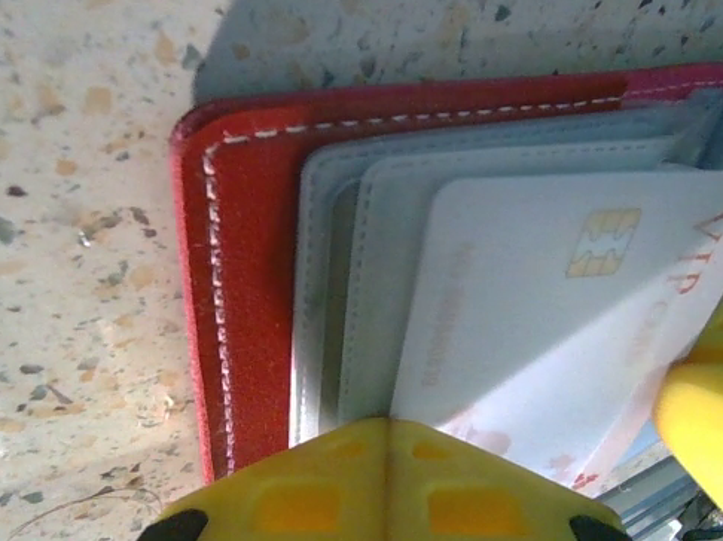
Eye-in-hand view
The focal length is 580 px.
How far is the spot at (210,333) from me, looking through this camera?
7.0 cm
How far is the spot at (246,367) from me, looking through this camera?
7.5 cm
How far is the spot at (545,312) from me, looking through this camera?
8.6 cm
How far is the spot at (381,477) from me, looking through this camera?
7.3 cm
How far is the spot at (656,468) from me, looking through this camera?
25.4 cm
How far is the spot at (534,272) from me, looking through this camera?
8.0 cm
